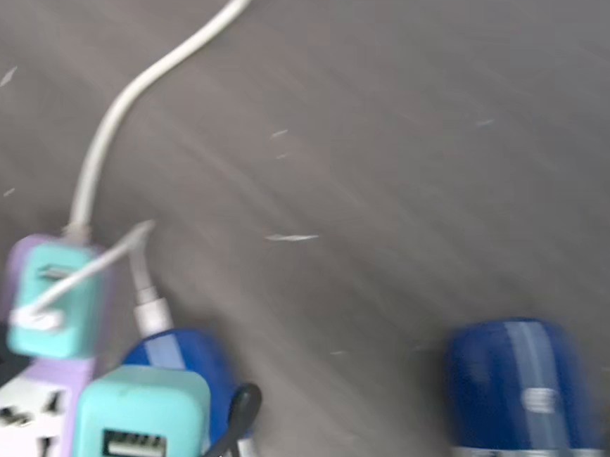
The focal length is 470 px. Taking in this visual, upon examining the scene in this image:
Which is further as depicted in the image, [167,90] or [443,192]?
[443,192]

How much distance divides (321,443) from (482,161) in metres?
0.169

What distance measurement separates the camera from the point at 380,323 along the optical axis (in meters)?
0.269

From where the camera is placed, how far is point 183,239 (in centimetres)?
25.2

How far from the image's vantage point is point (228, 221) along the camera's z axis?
0.857 feet

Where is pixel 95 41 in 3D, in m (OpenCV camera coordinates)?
(-0.123, -0.105, 0.266)

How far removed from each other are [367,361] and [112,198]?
0.517ft

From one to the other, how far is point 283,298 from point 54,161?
0.479 ft

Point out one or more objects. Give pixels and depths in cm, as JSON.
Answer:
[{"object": "blue cylinder", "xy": [520, 398], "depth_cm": 24.4}]

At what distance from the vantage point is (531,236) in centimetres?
30.3

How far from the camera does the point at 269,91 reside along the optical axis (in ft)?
0.939

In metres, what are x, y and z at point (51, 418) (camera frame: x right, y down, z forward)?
(-0.110, 0.079, 0.184)

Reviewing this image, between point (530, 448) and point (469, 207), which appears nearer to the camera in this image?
point (530, 448)

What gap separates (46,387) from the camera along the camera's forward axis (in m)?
0.186

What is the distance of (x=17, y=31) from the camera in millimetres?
255

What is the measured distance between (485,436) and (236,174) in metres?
0.166

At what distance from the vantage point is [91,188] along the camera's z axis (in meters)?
0.241

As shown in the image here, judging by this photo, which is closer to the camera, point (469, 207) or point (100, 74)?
point (100, 74)
